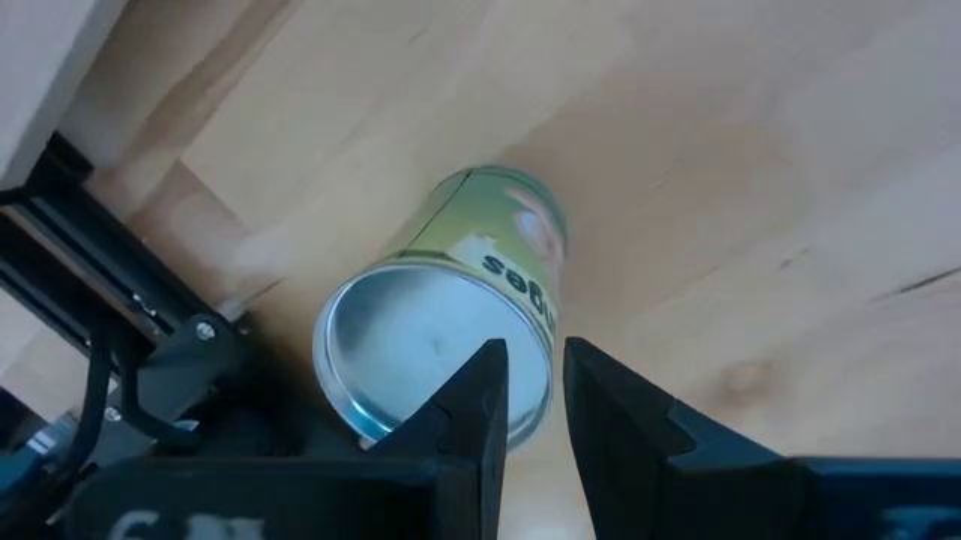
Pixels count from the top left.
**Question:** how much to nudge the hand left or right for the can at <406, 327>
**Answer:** Left 3.4 cm

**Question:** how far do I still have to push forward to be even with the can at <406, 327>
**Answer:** 3.8 cm

